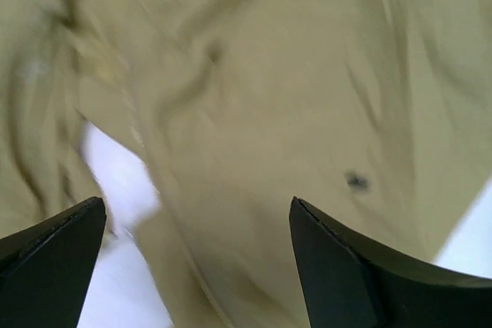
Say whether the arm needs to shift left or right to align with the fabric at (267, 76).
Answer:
Right for the fabric at (267, 76).
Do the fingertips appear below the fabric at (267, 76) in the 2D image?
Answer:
Yes.
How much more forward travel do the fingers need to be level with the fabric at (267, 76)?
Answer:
Close to 0.132 m.
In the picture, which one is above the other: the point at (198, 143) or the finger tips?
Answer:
In the picture, the point at (198, 143) is above the finger tips.
